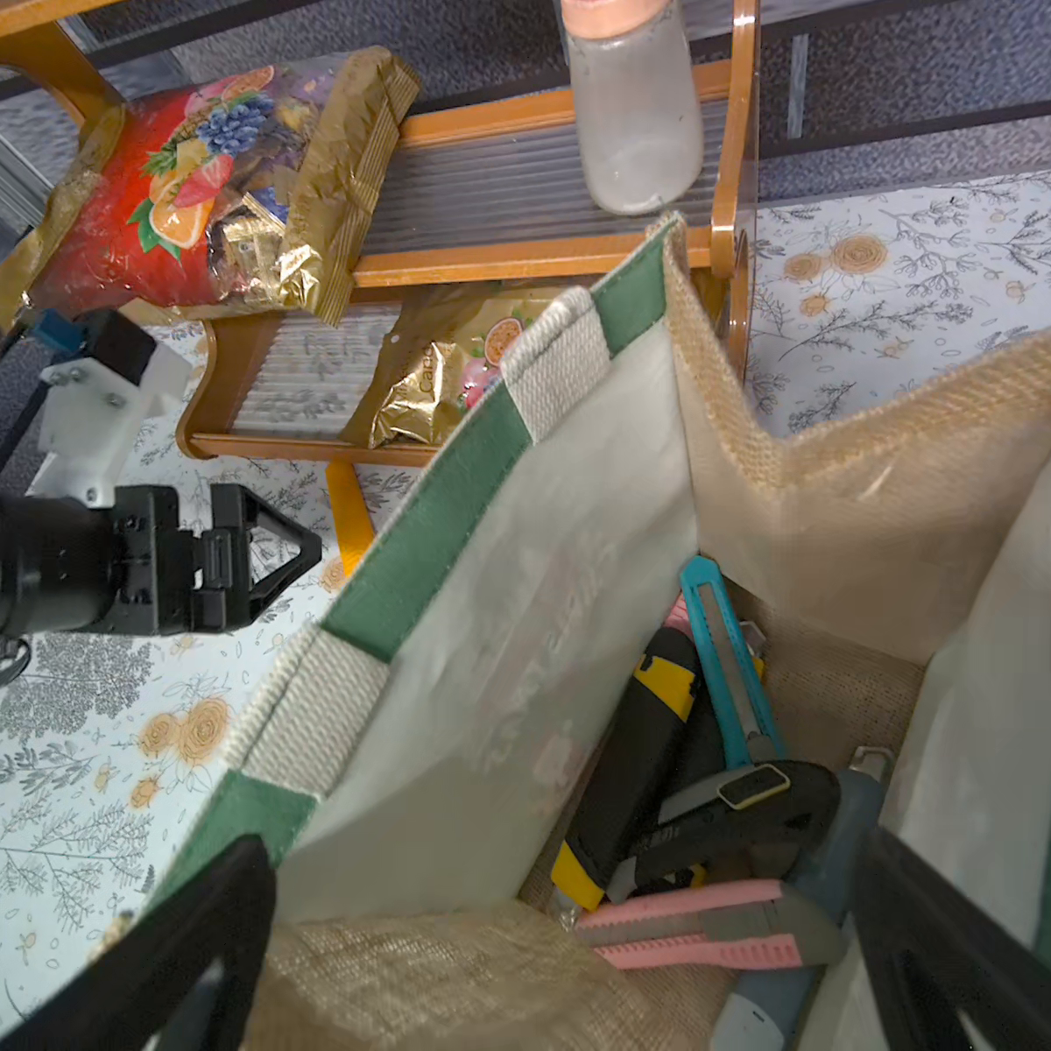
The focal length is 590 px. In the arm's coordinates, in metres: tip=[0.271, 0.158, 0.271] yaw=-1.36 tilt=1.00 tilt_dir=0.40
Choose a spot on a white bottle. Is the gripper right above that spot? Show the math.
White bottle: at (625, 38)
Spot straight below the gripper: (690, 882)
Gap right in the picture ≈ 0.021 m, after correcting for the viewing angle (in raw pixels, the point is left of the landing spot)
Gap up in the picture ≈ 0.301 m
Picture right, in the arm's axes = (cos(yaw), sin(yaw)) = (cos(-1.36), sin(-1.36)) = (0.209, -0.978)
Picture up, in the arm's axes = (-sin(yaw), cos(yaw)) = (0.978, 0.209)
Move = gap right · picture right + gap up · picture up = 0.021 · (0.209, -0.978) + 0.301 · (0.978, 0.209) = (0.299, 0.042) m
Target = tip + move = (0.271, 0.158) + (0.299, 0.042) = (0.570, 0.200) m
Length of the move = √(0.299² + 0.042²) = 0.302 m
Lined up (within 0.02 m)? 0.302 ≥ 0.02, so no
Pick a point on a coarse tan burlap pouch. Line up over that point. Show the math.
Coarse tan burlap pouch: at (946, 545)
Spot straight below the gripper: (690, 882)
Gap right in the picture ≈ 0.111 m
Gap up in the picture ≈ 0.098 m
Picture right, in the arm's axes = (cos(yaw), sin(yaw)) = (cos(-1.36), sin(-1.36)) = (0.209, -0.978)
Picture up, in the arm's axes = (-sin(yaw), cos(yaw)) = (0.978, 0.209)
Move = gap right · picture right + gap up · picture up = 0.111 · (0.209, -0.978) + 0.098 · (0.978, 0.209) = (0.119, -0.088) m
Target = tip + move = (0.271, 0.158) + (0.119, -0.088) = (0.390, 0.070) m
Length of the move = √(0.119² + (-0.088)²) = 0.148 m
Lined up before the move (within 0.02 m)? 0.148 ≥ 0.02, so no
